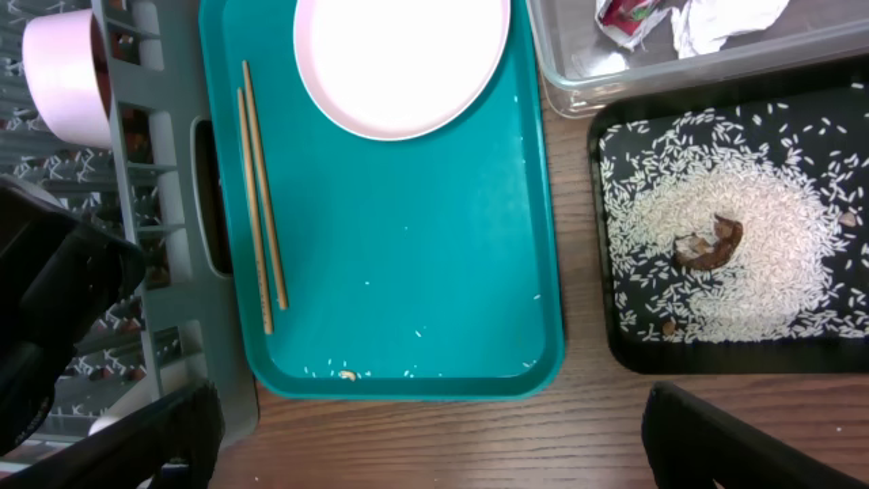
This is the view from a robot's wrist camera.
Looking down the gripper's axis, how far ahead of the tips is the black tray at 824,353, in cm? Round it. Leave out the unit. 17
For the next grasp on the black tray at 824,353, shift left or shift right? right
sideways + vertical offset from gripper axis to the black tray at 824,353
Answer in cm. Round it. right 26; down 12
